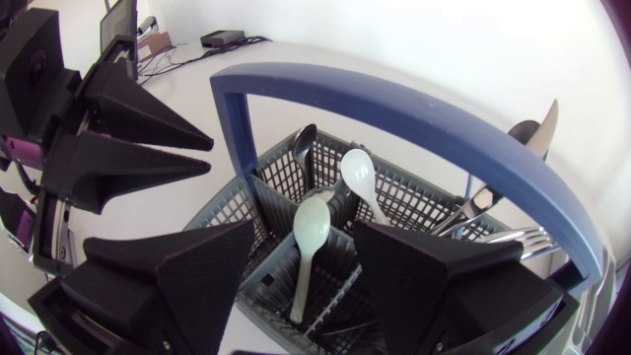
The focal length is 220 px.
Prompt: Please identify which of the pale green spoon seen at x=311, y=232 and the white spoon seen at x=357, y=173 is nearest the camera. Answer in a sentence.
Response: The pale green spoon is closer to the camera.

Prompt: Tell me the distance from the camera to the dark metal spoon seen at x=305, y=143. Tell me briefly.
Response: Around 203 mm.

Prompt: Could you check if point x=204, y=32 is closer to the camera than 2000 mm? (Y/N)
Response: Y

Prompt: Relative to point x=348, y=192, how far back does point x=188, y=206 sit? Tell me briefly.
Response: 110 mm behind.

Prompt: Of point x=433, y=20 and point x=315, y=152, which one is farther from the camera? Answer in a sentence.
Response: Point x=433, y=20 is deeper.

